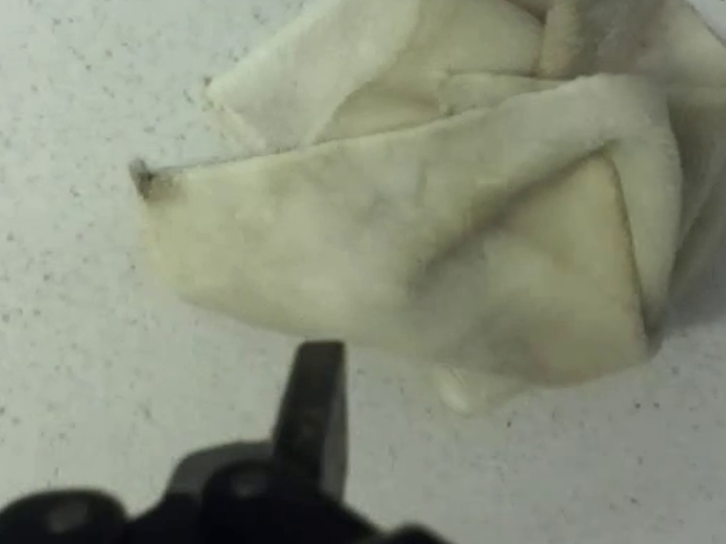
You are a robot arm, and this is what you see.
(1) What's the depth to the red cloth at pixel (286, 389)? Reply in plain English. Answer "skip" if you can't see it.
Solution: skip
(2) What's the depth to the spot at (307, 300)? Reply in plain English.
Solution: 13.6 in from the camera.
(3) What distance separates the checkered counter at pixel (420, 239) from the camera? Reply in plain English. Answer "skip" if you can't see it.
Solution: skip
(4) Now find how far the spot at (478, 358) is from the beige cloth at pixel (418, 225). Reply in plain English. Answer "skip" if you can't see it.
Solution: About 2.0 in apart.
